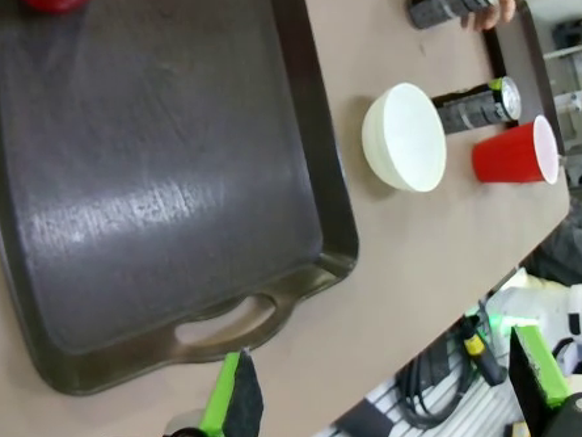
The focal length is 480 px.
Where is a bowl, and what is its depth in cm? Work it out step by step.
Pixel: (405, 148)
Edge pixels: (387, 91), (420, 192)
Apparent size = sqrt((420 - 387)^2 + (192 - 91)^2) = 106 px
True size: about 10.6 cm
Distance from the camera = focal length * true size / apparent size = 480 * 10.6 / 106 = 48.0 cm
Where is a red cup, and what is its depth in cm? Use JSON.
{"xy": [522, 155], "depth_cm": 59.8}
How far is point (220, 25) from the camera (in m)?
0.380
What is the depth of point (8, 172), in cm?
23.2
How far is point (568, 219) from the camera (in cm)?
158.7
